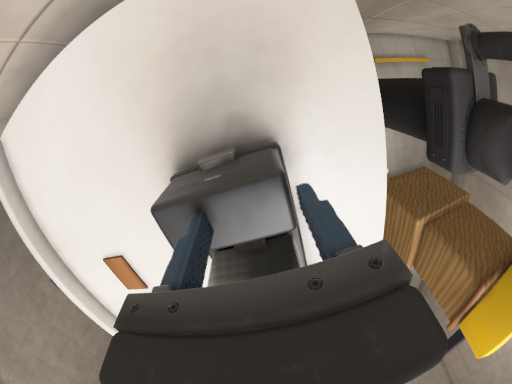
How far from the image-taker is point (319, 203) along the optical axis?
116 mm

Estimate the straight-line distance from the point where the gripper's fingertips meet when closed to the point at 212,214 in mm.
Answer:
31

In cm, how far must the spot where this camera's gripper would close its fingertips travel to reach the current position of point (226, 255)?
11.9

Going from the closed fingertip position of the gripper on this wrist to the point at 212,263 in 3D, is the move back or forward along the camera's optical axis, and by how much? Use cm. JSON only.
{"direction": "forward", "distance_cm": 8.6}

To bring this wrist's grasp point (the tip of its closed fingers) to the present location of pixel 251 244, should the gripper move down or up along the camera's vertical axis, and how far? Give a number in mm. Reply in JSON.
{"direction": "down", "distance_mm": 50}

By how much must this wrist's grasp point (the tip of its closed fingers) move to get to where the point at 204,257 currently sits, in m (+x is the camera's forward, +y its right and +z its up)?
(-0.027, -0.031, -0.030)

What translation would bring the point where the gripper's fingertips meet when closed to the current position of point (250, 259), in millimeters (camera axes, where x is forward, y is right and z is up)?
(75, -4, -65)

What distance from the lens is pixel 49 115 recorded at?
0.183m

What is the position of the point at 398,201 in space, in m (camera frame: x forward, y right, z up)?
(0.954, 0.803, -0.054)

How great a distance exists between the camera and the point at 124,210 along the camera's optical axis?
259 mm

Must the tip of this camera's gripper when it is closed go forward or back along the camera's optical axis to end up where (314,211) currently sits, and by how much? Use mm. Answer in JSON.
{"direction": "back", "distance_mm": 42}

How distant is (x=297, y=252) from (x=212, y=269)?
103mm

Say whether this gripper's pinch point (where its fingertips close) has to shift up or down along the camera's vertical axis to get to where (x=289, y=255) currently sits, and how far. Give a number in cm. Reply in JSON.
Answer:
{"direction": "down", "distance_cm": 5.7}

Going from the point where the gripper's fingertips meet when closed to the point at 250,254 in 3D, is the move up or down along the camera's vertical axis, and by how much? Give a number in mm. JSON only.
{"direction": "down", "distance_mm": 62}

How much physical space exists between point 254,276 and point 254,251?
40 millimetres

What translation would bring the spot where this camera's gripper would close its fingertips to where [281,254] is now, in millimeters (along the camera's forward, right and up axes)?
(68, 31, -57)

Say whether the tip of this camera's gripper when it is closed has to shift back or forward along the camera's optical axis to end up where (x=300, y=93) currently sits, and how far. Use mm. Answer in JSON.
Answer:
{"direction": "forward", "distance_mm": 47}

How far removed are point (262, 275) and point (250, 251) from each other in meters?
0.044

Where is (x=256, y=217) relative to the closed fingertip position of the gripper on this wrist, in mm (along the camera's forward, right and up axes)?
(3, 3, -6)

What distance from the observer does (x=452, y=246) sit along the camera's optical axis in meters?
0.581
